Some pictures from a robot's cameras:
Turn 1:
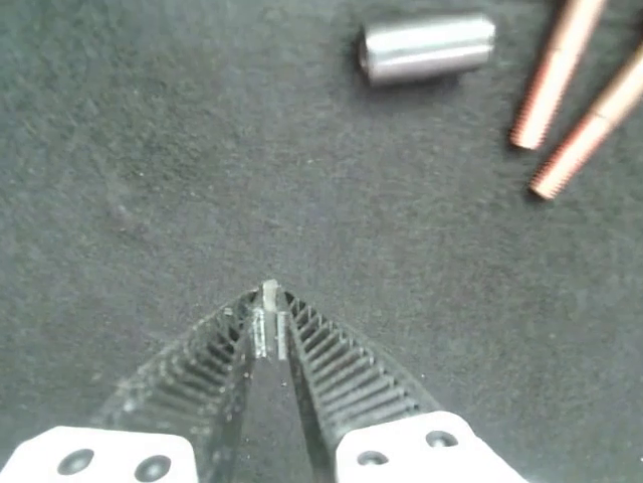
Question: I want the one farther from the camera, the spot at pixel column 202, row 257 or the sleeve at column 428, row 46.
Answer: the spot at pixel column 202, row 257

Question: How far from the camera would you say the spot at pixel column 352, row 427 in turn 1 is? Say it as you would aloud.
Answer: eighty-one millimetres

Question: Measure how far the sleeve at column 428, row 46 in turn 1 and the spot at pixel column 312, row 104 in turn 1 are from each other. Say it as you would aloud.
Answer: thirty-eight millimetres

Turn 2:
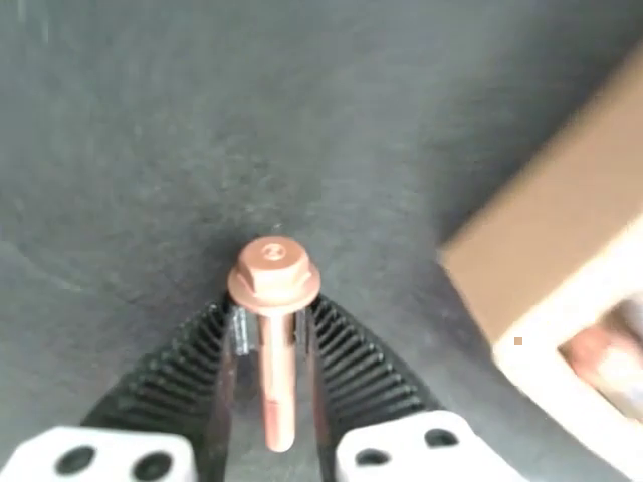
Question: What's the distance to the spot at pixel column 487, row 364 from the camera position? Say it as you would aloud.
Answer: one hundred forty-nine millimetres

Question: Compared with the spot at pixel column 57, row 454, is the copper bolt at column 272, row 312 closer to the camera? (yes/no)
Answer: no

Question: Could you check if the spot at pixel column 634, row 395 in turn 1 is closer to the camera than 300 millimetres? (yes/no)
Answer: yes

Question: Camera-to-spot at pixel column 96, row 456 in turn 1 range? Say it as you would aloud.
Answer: seventy millimetres

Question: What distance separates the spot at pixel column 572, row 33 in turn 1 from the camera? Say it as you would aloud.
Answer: one hundred thirty-five millimetres

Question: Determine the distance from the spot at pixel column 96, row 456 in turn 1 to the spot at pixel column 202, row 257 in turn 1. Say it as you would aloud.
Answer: ninety millimetres

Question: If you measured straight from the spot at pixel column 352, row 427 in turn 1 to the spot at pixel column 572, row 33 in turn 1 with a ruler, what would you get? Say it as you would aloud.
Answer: one hundred twenty-nine millimetres

